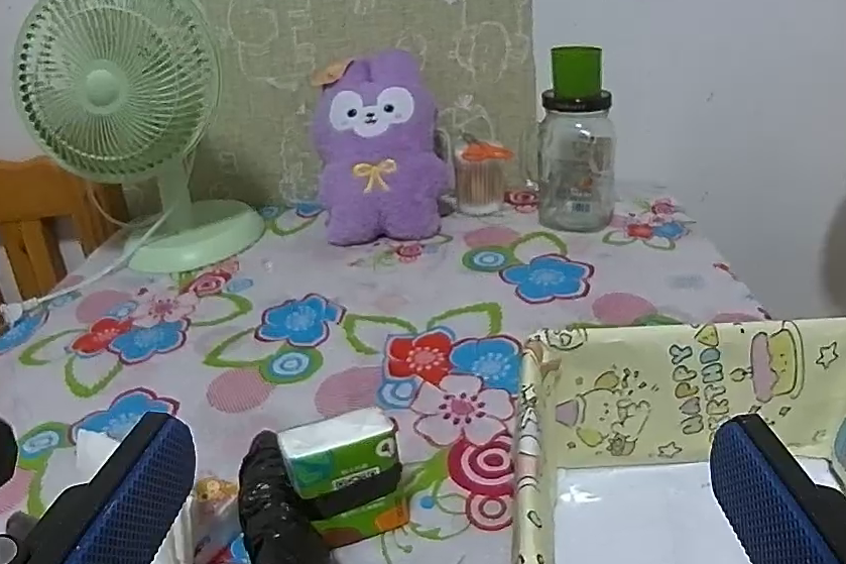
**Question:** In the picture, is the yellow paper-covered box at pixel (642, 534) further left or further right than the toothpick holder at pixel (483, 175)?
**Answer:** right

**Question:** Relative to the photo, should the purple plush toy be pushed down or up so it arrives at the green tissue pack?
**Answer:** down

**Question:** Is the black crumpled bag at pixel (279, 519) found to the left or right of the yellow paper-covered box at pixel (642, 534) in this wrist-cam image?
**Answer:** left

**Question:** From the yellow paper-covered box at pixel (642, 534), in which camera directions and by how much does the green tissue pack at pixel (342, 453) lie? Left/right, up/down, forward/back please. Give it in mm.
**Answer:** left: 147 millimetres, up: 50 millimetres, back: 6 millimetres

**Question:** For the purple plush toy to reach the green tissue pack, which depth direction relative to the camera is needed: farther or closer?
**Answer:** closer

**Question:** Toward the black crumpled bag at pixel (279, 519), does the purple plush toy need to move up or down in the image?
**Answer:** down

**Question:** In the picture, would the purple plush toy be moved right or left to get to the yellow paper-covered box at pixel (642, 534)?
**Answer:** right

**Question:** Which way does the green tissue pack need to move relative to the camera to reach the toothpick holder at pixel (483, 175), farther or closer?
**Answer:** farther

